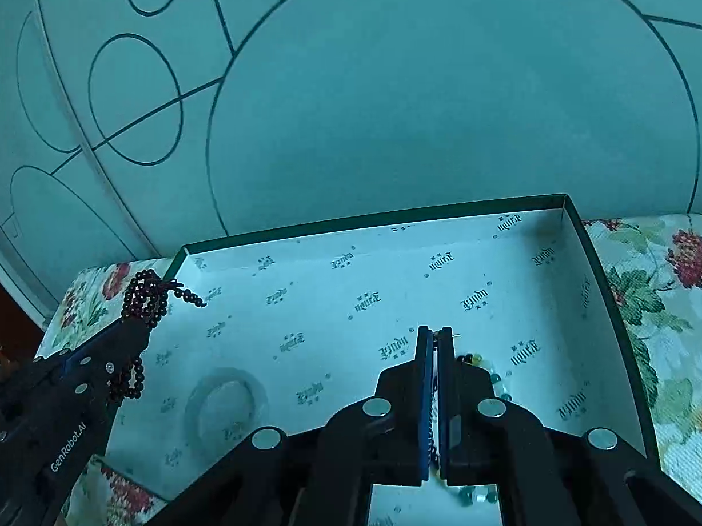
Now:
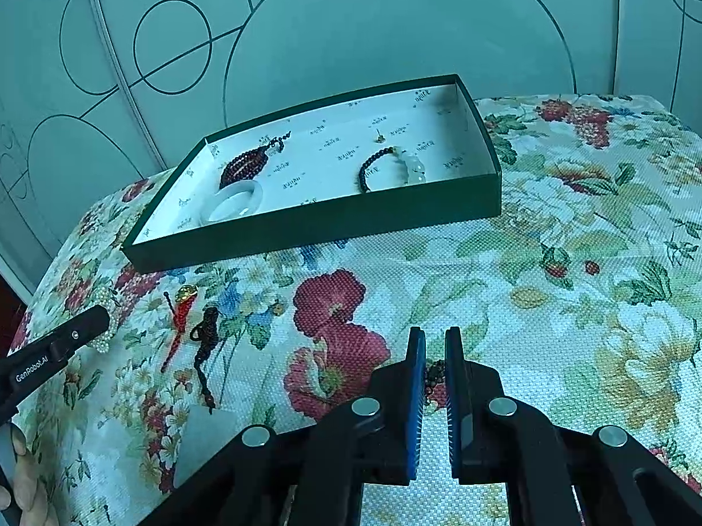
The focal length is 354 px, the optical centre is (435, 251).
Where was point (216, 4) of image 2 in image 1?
[181, 43]
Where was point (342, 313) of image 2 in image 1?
out of view
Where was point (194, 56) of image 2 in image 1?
[162, 118]
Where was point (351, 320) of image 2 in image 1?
out of view
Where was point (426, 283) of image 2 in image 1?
out of view
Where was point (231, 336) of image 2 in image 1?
out of view
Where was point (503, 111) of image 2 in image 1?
[627, 259]
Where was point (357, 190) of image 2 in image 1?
hidden
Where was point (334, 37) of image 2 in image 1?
[366, 103]
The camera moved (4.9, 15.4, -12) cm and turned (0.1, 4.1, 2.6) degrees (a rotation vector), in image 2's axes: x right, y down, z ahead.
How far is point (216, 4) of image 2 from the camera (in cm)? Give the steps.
Same point in image 1: (181, 43)
Lens distortion: too large to triangulate
Depth by eye ≈ 30.0 cm
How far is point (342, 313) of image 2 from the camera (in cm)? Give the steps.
Same point in image 1: out of view, so can't triangulate
Depth by eye ≈ 19.8 cm
